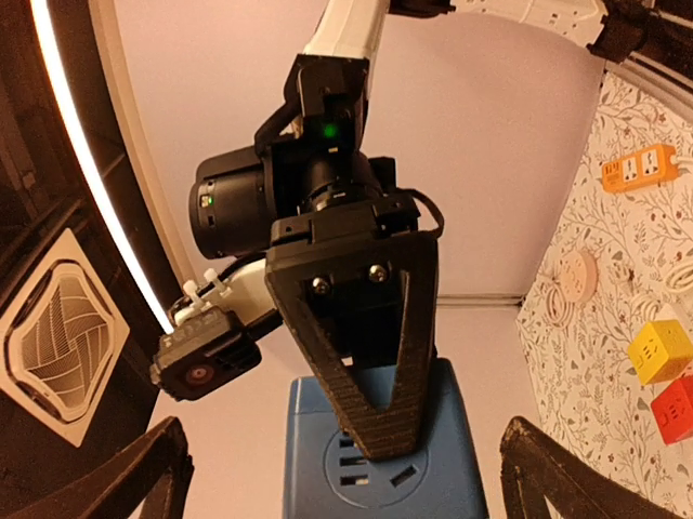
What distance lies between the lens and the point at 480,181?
2.505ft

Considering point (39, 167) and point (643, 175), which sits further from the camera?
point (39, 167)

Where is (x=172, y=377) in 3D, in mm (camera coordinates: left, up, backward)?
(83, -60, -159)

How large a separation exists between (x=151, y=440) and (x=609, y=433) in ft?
2.273

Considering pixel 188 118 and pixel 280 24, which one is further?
pixel 188 118

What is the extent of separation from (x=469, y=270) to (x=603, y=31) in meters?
0.714

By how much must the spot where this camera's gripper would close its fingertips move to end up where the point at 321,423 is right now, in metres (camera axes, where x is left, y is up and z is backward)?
(0.007, -0.001, -0.017)

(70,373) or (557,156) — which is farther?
(70,373)

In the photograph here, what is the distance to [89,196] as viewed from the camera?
1.842 meters

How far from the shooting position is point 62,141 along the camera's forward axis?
1.815 metres

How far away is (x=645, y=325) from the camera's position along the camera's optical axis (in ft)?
1.112

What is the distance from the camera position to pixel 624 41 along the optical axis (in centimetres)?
31.2

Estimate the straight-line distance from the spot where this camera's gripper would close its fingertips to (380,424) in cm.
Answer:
1.4

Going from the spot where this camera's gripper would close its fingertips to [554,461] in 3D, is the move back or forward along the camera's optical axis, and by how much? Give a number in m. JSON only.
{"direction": "back", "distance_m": 0.026}

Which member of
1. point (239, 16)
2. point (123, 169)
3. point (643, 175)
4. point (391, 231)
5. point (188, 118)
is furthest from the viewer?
point (123, 169)

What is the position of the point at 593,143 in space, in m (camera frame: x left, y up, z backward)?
(-0.479, 0.212, -0.575)

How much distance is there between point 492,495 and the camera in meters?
0.620

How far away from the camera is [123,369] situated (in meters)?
2.713

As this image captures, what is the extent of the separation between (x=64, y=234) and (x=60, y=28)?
1.282m

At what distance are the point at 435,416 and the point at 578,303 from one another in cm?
68.9

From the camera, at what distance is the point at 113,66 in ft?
5.978

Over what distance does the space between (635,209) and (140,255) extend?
2.949 m

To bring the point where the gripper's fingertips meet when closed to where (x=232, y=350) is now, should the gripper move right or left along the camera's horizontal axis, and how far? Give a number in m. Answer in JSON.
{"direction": "left", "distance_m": 0.053}

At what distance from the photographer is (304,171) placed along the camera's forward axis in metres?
0.245

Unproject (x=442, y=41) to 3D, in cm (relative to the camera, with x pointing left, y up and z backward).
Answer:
(-17.7, 38.1, -57.1)

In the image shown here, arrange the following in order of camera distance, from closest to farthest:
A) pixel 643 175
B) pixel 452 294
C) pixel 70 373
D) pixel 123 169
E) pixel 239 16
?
pixel 643 175
pixel 239 16
pixel 452 294
pixel 70 373
pixel 123 169

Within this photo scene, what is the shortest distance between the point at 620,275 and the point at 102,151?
278.1 cm
